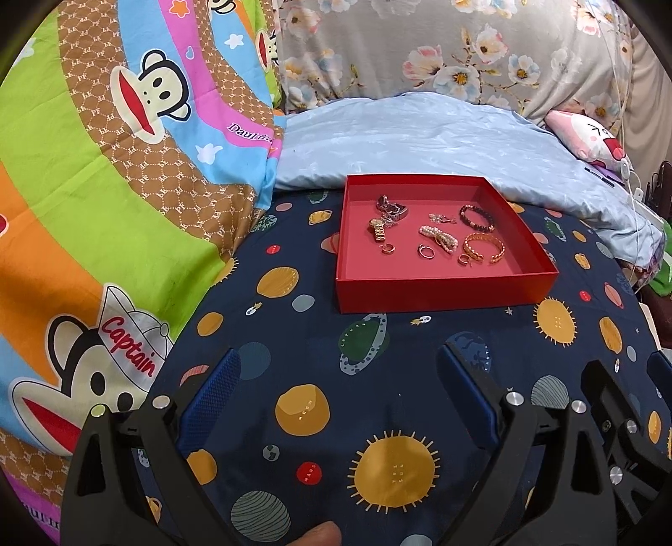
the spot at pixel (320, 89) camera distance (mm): 963
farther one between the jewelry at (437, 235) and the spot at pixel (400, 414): jewelry at (437, 235)
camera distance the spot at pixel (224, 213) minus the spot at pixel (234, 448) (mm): 198
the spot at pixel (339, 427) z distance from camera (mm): 179
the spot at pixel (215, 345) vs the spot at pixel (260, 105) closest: spot at pixel (215, 345)
